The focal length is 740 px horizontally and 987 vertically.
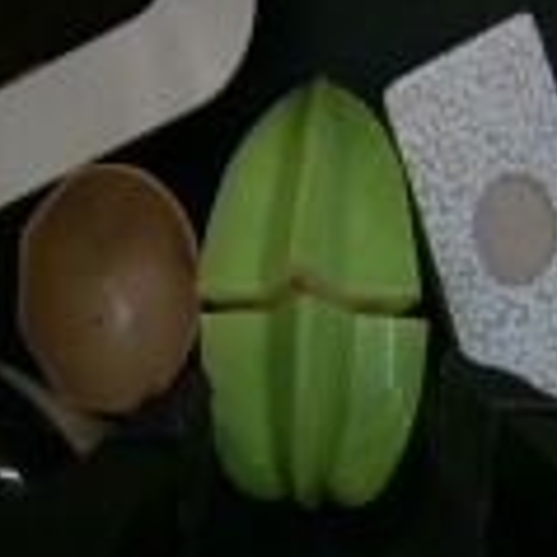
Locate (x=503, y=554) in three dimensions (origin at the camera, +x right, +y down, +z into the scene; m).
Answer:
(0.037, 0.034, 0.118)

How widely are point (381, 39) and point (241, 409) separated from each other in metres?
0.08

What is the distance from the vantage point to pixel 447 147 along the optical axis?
0.16 metres

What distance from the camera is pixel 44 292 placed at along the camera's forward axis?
0.17 meters

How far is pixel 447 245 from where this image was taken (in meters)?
0.15

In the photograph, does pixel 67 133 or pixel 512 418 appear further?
pixel 67 133

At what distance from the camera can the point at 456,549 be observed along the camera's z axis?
0.16 m

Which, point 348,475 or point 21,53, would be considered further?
point 21,53

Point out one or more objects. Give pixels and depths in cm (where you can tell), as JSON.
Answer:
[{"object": "small brown wooden bowl", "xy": [109, 273], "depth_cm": 17.6}, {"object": "green starfruit", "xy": [315, 287]}]

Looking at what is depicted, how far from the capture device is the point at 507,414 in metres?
0.11

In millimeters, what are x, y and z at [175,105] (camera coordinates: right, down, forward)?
(-22, -27, 157)

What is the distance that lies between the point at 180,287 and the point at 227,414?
4.0 centimetres

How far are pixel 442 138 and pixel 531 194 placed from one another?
20mm

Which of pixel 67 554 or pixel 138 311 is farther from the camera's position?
pixel 138 311

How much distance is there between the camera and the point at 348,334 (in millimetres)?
133

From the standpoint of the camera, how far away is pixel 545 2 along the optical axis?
0.17 m

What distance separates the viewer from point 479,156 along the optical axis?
155 millimetres

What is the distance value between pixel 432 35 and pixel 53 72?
0.09 meters
